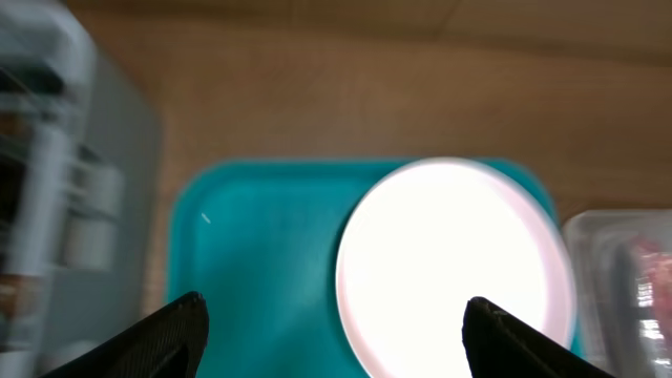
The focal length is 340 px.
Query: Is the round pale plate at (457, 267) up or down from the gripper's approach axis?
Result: down
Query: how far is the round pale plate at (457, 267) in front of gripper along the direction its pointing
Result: ~6 inches
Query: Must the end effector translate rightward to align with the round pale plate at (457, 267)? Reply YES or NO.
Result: YES
